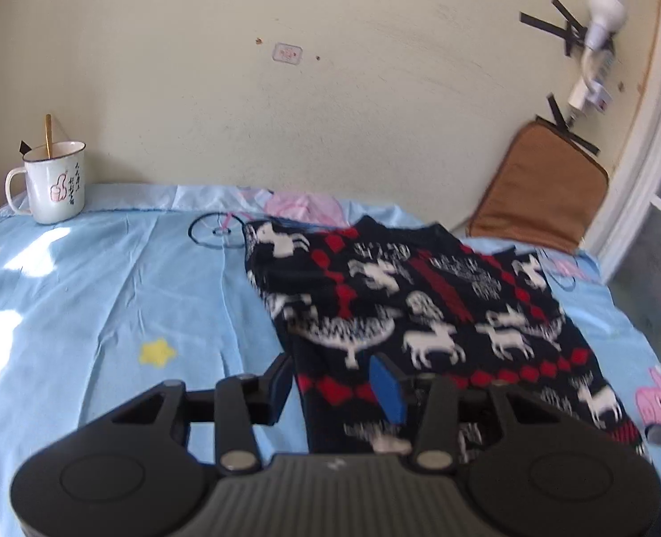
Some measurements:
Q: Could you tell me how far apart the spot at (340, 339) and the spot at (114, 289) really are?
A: 19.9 cm.
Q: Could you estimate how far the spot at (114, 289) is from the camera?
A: 24.4 cm.
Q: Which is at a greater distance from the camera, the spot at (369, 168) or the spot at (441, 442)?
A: The spot at (369, 168).
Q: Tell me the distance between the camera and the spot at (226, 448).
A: 6.2 cm.
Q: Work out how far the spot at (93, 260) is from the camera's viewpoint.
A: 26.3 cm.
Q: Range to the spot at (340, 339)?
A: 25.1 cm.
